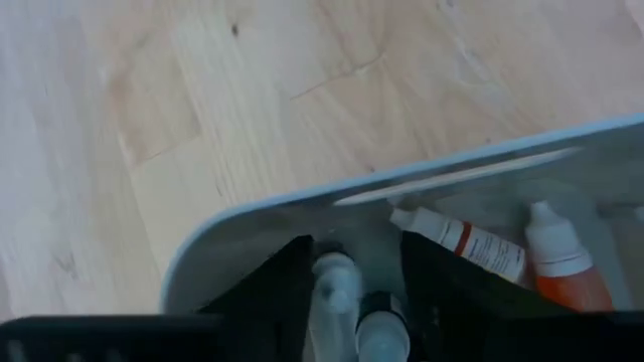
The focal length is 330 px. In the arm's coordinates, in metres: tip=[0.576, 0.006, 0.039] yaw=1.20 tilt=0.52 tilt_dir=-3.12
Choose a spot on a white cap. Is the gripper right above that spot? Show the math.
White cap: pixel (561, 259)
Where the gripper would land: (363, 238)
Error right in the picture ≈ 0.066 m
Error up in the picture ≈ -0.007 m
Picture right, in the arm's axes = (cos(yaw), sin(yaw)) = (cos(1.20), sin(1.20)) = (0.362, 0.932)
Picture up, in the arm's axes = (-sin(yaw), cos(yaw)) = (-0.932, 0.362)
Move = error right * picture right + error up * picture up = 0.066 * (0.362, 0.932) + (-0.007) * (-0.932, 0.362) = (0.030, 0.059) m
Goal = tip + move = (0.576, 0.006) + (0.030, 0.059) = (0.606, 0.065) m
Length of the move = sqrt(0.030^2 + 0.059^2) = 0.066 m
Lined up (within 0.02 m)? 0.066 >= 0.02, so no
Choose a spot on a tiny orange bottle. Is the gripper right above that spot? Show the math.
Tiny orange bottle: pixel (571, 285)
Where the gripper would land: (363, 238)
Error right in the picture ≈ 0.068 m
Error up in the picture ≈ -0.015 m
Picture right, in the arm's axes = (cos(yaw), sin(yaw)) = (cos(1.20), sin(1.20)) = (0.362, 0.932)
Picture up, in the arm's axes = (-sin(yaw), cos(yaw)) = (-0.932, 0.362)
Move = error right * picture right + error up * picture up = 0.068 * (0.362, 0.932) + (-0.015) * (-0.932, 0.362) = (0.039, 0.058) m
Goal = tip + move = (0.576, 0.006) + (0.039, 0.058) = (0.615, 0.064) m
Length of the move = sqrt(0.039^2 + 0.058^2) = 0.070 m
Lined up (within 0.02 m)? 0.070 >= 0.02, so no
